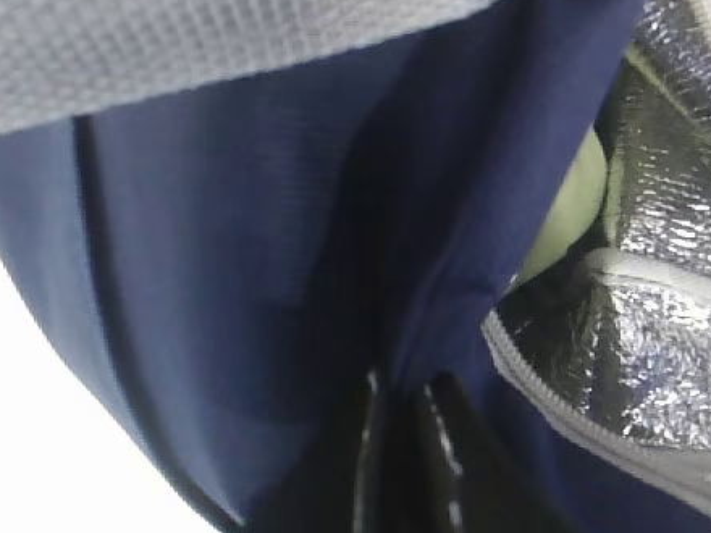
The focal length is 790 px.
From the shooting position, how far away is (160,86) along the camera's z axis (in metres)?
0.102

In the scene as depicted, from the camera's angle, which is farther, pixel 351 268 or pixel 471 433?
pixel 351 268

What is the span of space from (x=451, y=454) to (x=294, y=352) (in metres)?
0.040

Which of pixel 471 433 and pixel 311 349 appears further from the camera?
pixel 311 349

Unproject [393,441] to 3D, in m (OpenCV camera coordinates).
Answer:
(0.005, 0.023, 0.106)

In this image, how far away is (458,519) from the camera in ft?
0.261

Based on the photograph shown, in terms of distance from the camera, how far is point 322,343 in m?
0.126

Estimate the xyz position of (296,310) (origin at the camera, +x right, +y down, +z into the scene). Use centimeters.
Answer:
(-0.9, 0.7, 12.4)

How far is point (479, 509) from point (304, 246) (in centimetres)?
5.2

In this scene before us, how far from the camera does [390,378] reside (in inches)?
4.48

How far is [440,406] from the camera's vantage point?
10.4 centimetres

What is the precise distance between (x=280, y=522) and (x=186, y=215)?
0.052 meters

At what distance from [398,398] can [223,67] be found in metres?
0.050

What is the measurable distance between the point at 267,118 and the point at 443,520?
2.37 inches

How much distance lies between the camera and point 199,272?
0.393ft

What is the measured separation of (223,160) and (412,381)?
4.1 centimetres

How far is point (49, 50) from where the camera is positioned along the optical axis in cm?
9.7

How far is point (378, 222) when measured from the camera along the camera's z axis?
12.1 cm

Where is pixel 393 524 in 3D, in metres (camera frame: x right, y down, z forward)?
(0.005, 0.034, 0.107)

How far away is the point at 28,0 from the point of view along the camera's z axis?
94mm
